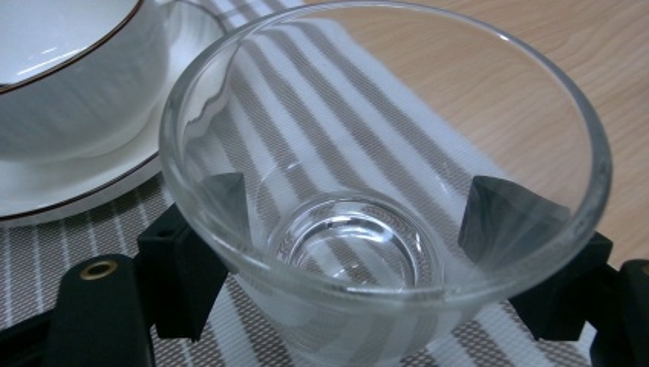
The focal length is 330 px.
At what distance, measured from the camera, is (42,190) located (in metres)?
0.18

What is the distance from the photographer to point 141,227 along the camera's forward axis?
0.16 metres

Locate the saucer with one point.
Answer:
(69, 184)

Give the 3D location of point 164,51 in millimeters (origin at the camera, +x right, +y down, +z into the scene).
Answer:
(-77, -63, 158)

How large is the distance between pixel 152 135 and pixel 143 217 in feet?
0.16

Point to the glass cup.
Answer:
(383, 191)

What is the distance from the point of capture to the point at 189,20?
0.696ft

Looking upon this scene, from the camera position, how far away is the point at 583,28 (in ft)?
0.72

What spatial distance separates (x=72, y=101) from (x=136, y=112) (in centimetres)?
2.8

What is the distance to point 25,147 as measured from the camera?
0.436 ft

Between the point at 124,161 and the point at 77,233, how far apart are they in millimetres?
43

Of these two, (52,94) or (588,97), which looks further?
(588,97)

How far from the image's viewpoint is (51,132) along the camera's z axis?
132mm

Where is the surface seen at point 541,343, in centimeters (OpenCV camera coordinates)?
(8.0, 5.9, 12.1)

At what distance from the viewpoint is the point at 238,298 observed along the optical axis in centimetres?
14.0

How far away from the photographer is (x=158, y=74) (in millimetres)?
156

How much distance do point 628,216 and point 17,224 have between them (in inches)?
10.39

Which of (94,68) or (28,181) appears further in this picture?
(28,181)

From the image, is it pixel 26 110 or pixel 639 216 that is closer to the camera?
pixel 26 110
